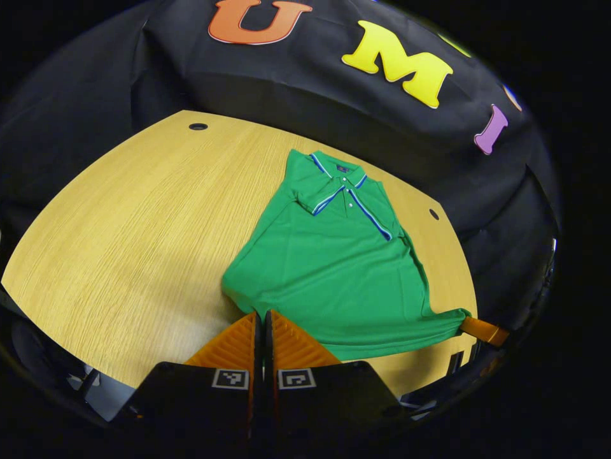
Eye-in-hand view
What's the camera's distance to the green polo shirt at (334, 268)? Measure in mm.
291 millimeters

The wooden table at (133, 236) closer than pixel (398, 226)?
Yes

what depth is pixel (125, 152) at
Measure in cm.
27.0 centimeters

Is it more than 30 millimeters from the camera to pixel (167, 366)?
Yes

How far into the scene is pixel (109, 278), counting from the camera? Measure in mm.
147 millimeters

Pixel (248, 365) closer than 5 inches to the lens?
Yes

